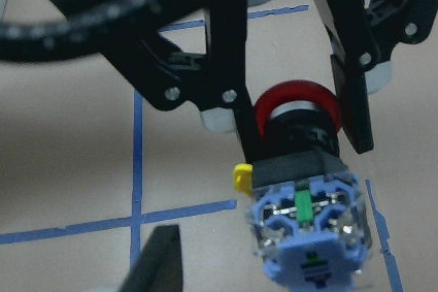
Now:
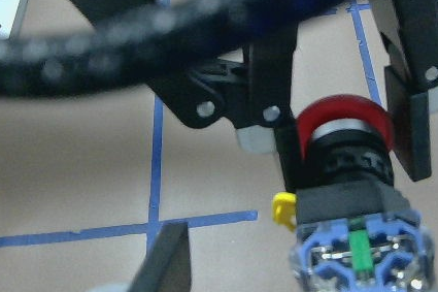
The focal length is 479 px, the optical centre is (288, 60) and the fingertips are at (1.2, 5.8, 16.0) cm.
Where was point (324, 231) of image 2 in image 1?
[274, 192]
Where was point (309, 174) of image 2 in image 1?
[266, 150]
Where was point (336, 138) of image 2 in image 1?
[289, 117]
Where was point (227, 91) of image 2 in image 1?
[190, 78]
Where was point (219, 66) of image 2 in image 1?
[184, 58]
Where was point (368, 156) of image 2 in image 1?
[315, 131]
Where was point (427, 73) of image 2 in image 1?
[361, 58]
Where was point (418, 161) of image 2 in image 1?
[361, 135]
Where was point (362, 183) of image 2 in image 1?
[308, 152]
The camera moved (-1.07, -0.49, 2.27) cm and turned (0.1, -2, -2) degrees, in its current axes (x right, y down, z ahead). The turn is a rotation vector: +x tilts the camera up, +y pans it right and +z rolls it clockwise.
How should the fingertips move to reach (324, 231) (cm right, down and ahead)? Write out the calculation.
Match in image 1: (274, 192)
Lens distortion: small
Corrected for the turn = (274, 192) rotated by (-0.1, 2, 2) degrees = (286, 193)
Disparity in x = 286 - 324 = -38 px
Pixels from centre = 286 - 288 = -2 px
Depth = (focal length * move right - pixels from centre * move ahead) / disparity = (479 * (-1.07) - (-2) * 2.27) / (-38) = (-512.53 - (-4.54)) / (-38) = -507.99 / (-38) = 13.4 cm
Right of the camera = (x - centre x) * depth / focal length = (324 - 288) * 13.4 / 479 = 1.0 cm
Down from the camera = (y - centre y) * depth / focal length = (231 - 60) * 13.4 / 479 = 4.8 cm
Offset = (right, down, depth) - fingertips = (1.0, 4.8, 13.4) - (1.2, 5.8, 16.0) = (-0.2, -1.0, -2.6) cm
Would the fingertips close on that exact spot? maybe
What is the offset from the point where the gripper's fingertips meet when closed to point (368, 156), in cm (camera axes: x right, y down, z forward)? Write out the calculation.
Match in image 1: (315, 131)
Lens distortion: small
Corrected for the turn = (315, 131) rotated by (-0.1, 2, 2) degrees = (329, 133)
Disparity in x = 329 - 368 = -39 px
Pixels from centre = 329 - 288 = 41 px
Depth = (focal length * move right - pixels from centre * move ahead) / disparity = (479 * (-1.07) - 41 * 2.27) / (-39) = (-512.53 - 93.07) / (-39) = -605.6 / (-39) = 15.5 cm
Right of the camera = (x - centre x) * depth / focal length = (368 - 288) * 15.5 / 479 = 2.6 cm
Down from the camera = (y - centre y) * depth / focal length = (156 - 60) * 15.5 / 479 = 3.1 cm
Offset = (right, down, depth) - fingertips = (2.6, 3.1, 15.5) - (1.2, 5.8, 16.0) = (1.4, -2.7, -0.5) cm
Would the fingertips close on that exact spot? no
